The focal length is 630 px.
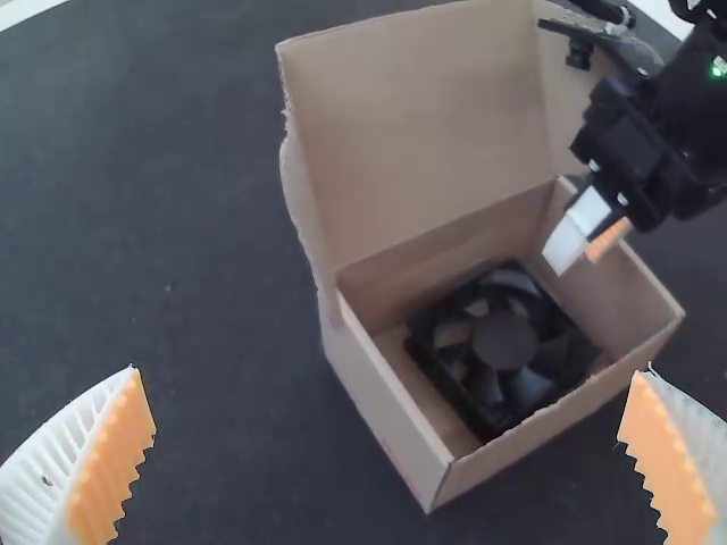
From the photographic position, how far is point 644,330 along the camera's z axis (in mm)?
362

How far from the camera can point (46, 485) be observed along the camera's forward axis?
0.09 metres

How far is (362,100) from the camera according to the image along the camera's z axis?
0.985 ft

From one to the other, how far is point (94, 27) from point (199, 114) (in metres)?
0.29

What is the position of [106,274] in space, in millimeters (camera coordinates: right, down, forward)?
(-219, -7, 436)

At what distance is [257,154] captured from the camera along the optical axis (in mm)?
518

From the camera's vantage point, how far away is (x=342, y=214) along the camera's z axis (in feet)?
1.08

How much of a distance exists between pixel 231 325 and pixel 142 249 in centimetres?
10.5

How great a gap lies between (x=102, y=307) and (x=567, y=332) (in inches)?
12.95

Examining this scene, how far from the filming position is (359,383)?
0.35 metres

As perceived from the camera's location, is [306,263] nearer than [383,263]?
No

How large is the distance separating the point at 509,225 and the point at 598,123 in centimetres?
13.8

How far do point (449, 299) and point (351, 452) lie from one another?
0.12 m

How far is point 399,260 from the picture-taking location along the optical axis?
0.37 metres

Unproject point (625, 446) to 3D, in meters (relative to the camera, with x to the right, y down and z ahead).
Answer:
(0.155, 0.108, 0.378)

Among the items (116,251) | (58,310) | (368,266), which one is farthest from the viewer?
(116,251)

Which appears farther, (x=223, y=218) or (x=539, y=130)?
(x=223, y=218)

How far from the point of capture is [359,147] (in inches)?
12.31

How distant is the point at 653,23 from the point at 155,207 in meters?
0.69

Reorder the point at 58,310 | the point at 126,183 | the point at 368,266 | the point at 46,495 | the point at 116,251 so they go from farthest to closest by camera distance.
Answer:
the point at 126,183 → the point at 116,251 → the point at 58,310 → the point at 368,266 → the point at 46,495

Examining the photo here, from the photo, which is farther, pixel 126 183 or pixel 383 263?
pixel 126 183

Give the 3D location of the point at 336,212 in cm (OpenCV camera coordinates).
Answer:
(-2.9, -3.7, 32.6)

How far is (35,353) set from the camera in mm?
390
